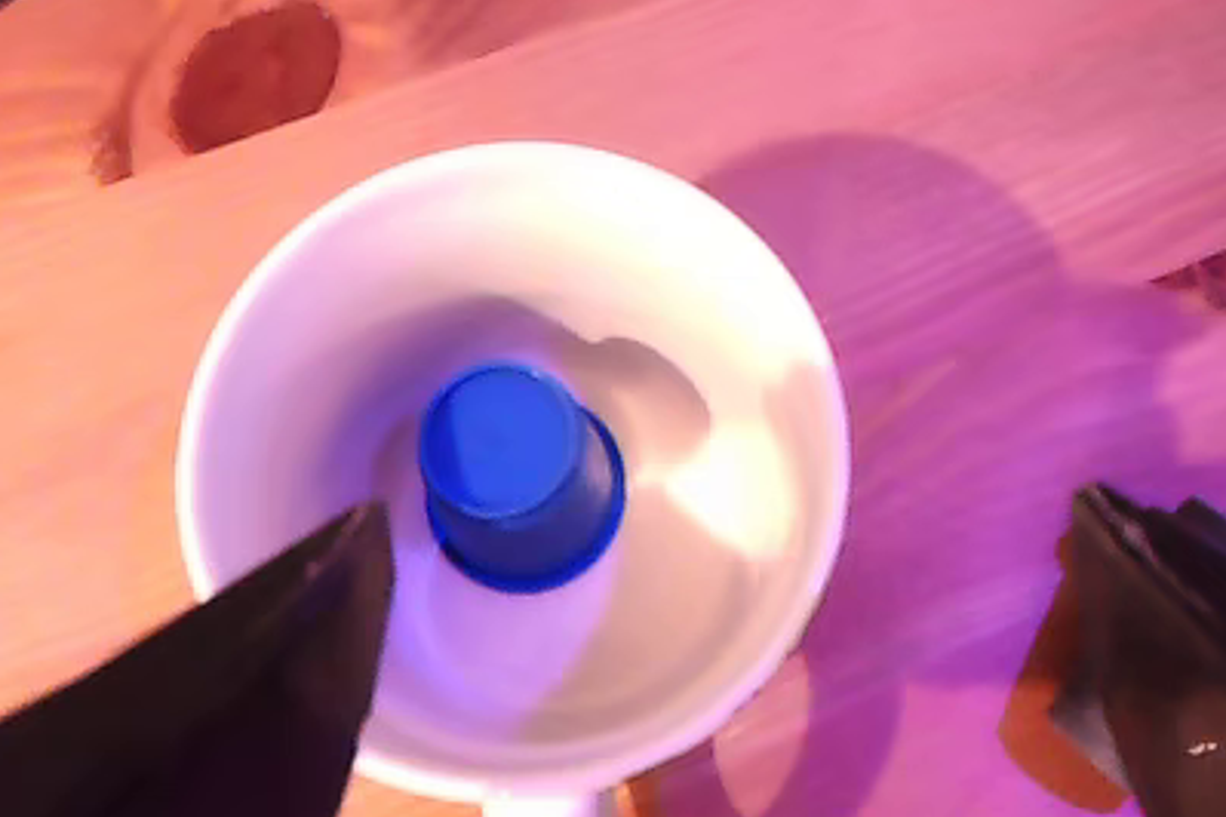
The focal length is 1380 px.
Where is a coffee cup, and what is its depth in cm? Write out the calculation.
Location: (735, 311)
Edges: (316, 214), (726, 720)
Apparent size = sqrt((726 - 316)^2 + (720 - 214)^2) = 651 px
True size: about 8.2 cm
Distance = focal length * true size / apparent size = 1380 * 8.2 / 651 = 17.4 cm
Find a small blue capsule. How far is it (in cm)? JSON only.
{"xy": [514, 477], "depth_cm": 20.0}
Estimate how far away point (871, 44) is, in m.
0.28
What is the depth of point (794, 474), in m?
0.17
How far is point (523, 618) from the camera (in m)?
0.23
